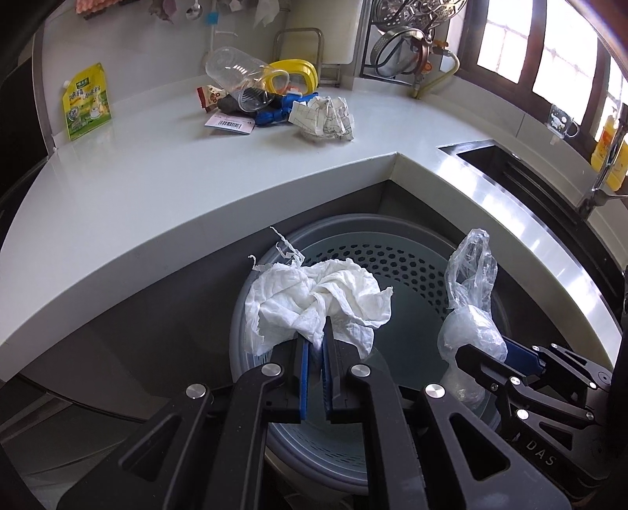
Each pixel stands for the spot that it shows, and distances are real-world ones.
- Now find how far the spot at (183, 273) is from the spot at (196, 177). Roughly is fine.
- 8 cm.
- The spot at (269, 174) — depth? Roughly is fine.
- 17 cm.
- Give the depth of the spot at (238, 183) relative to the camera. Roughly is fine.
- 16 cm.
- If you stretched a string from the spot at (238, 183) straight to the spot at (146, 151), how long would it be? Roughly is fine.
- 15 cm.
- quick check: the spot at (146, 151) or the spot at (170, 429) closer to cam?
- The spot at (170, 429).
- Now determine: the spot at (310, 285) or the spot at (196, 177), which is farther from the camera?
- The spot at (196, 177).
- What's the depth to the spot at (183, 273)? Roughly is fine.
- 16 cm.
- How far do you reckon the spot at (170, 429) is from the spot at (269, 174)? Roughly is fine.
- 17 cm.
